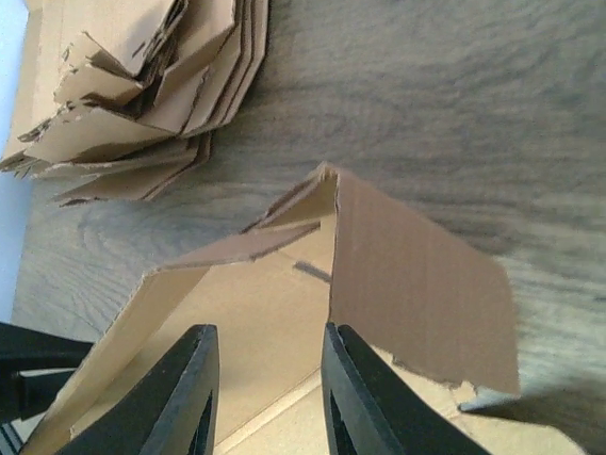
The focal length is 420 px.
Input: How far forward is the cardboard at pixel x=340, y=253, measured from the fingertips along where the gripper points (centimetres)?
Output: That'd be 2.3 centimetres.
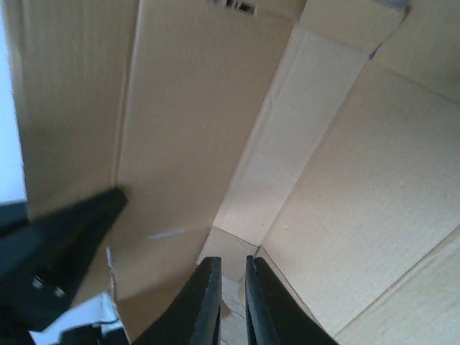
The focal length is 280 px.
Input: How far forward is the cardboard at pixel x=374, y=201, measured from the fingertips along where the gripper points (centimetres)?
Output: That'd be 8.4 centimetres.
